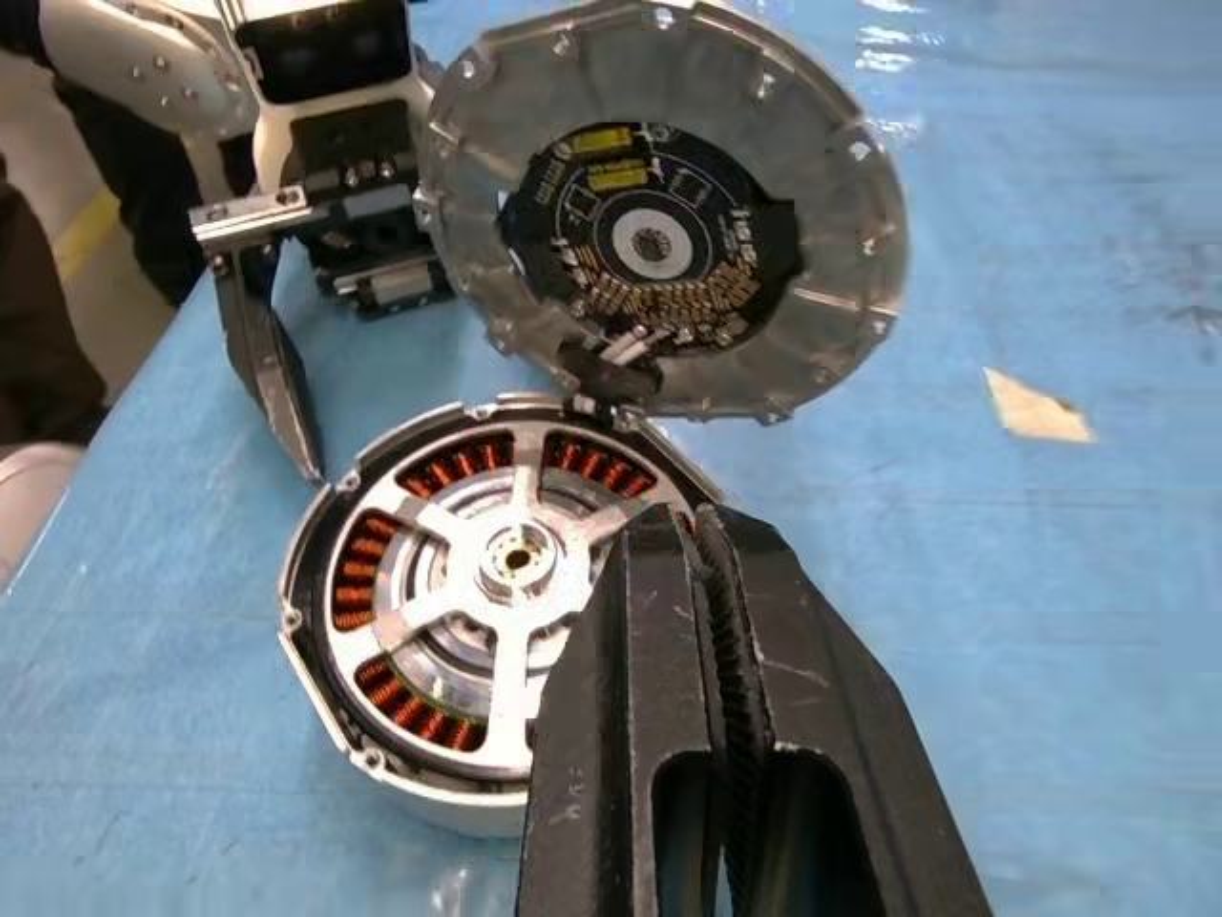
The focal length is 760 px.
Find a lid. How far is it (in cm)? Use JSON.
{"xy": [659, 201], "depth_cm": 13.5}
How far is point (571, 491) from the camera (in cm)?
16.4
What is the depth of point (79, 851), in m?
0.142
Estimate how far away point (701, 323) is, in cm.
15.2
